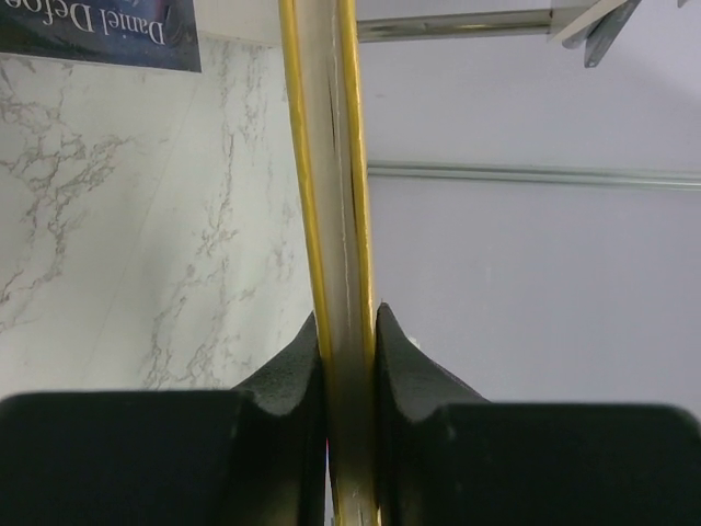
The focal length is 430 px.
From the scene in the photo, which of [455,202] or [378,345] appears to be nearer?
[378,345]

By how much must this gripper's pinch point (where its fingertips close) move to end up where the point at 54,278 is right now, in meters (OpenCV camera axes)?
(-0.208, -0.008, 0.145)

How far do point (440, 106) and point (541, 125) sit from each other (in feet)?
0.610

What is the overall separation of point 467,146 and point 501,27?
1.372ft

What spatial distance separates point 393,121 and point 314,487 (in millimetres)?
822

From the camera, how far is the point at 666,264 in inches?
30.66

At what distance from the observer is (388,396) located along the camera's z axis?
77 millimetres

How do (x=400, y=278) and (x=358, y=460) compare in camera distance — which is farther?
(x=400, y=278)

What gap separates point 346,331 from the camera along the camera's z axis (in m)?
0.097

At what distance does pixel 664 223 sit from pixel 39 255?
3.115 ft

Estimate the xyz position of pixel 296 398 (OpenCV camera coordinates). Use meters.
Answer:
(-0.011, 0.023, 0.075)

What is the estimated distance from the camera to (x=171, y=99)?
387 mm

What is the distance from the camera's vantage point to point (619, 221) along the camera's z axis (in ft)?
2.703

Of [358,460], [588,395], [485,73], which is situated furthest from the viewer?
[588,395]

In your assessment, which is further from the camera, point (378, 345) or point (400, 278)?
point (400, 278)

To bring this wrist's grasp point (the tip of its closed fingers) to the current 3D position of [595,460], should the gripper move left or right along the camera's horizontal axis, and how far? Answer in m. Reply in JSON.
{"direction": "right", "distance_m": 0.019}

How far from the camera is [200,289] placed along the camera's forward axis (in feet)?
1.495

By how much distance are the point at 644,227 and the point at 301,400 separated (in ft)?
3.042

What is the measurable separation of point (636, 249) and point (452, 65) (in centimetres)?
48.8

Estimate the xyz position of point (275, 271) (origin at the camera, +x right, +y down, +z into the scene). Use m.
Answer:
(-0.117, 0.010, 0.621)

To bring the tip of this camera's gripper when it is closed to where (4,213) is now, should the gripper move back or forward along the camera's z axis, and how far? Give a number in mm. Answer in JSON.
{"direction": "forward", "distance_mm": 110}

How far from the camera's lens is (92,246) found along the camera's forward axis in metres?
0.321

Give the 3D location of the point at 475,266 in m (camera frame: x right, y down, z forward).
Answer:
(0.241, 0.005, 0.867)

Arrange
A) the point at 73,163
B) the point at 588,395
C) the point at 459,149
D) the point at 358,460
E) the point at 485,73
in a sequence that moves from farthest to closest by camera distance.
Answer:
the point at 459,149 > the point at 588,395 > the point at 485,73 > the point at 73,163 > the point at 358,460

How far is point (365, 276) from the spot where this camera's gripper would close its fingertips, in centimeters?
5.8

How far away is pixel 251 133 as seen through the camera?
0.523 meters

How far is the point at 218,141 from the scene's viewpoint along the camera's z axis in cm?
46.3
